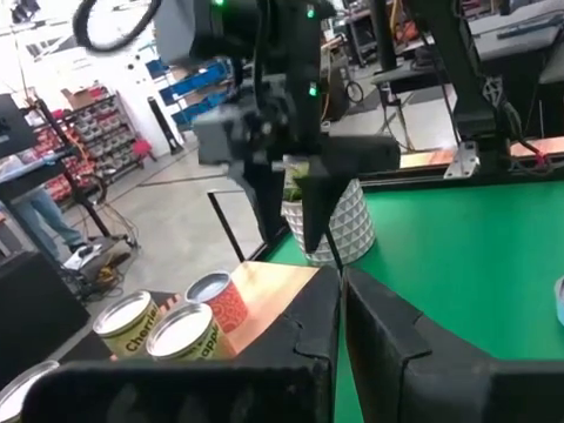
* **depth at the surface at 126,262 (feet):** 11.1
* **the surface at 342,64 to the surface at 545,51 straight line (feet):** 15.4
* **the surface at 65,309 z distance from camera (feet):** 8.3
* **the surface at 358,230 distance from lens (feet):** 2.0
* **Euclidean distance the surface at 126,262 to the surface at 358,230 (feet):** 10.4
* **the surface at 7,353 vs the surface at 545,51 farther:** surface at 7,353
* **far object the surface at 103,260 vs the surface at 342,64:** surface at 342,64
